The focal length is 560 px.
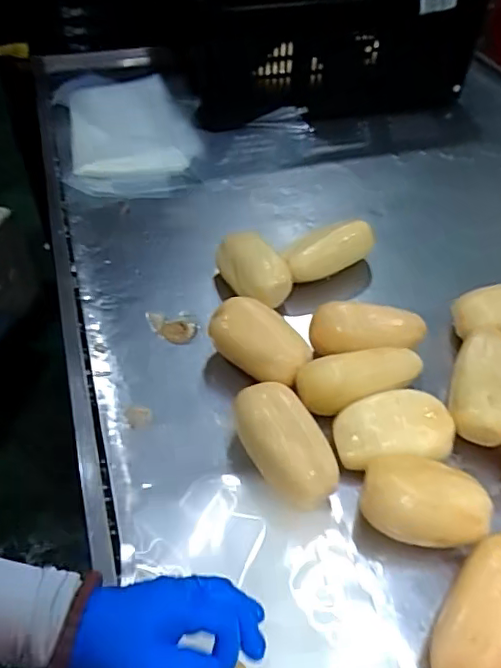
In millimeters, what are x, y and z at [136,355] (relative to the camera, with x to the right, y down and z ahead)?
(-151, 29, 742)

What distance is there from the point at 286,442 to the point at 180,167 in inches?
26.58

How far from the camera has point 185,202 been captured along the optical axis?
100.2cm

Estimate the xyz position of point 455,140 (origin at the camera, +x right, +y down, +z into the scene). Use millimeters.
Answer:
(445, -420, 1209)

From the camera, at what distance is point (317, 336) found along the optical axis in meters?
0.709

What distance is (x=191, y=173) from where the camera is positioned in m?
1.045

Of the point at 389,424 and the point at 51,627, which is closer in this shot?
the point at 51,627

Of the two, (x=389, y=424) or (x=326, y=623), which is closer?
(x=326, y=623)

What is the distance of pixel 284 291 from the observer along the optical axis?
2.483ft

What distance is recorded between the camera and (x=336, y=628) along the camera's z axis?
488 mm

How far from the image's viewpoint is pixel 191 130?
3.619 ft

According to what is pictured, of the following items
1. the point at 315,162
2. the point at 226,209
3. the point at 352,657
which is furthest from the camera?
the point at 315,162

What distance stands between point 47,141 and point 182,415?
0.620 meters

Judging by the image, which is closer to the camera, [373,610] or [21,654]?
[21,654]

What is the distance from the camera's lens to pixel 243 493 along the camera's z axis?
0.595m

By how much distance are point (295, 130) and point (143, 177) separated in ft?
1.148

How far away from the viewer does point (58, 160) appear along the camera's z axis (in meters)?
1.041

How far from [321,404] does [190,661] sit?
32.5 centimetres

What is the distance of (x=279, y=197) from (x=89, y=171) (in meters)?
0.362

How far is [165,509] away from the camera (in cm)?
58.1

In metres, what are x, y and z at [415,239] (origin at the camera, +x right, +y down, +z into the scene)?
(0.285, -0.163, 0.961)

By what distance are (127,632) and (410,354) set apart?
0.440m

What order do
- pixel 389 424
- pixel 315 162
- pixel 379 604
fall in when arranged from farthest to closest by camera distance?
1. pixel 315 162
2. pixel 389 424
3. pixel 379 604
